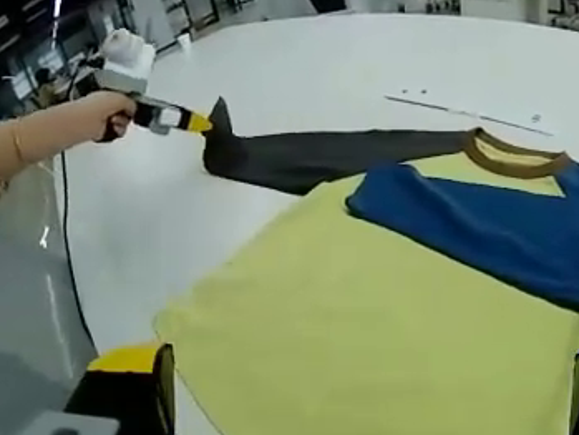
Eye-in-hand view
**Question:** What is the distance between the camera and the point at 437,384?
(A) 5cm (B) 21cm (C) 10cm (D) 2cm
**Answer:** B

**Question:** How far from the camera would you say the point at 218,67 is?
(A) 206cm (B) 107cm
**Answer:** B

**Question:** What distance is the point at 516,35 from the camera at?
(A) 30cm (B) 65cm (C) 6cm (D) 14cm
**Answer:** B

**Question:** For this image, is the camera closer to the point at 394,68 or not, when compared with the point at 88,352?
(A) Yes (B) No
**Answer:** B

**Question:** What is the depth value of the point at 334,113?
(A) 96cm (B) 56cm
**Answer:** B

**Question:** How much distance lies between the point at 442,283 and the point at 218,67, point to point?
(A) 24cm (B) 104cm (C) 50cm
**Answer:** B

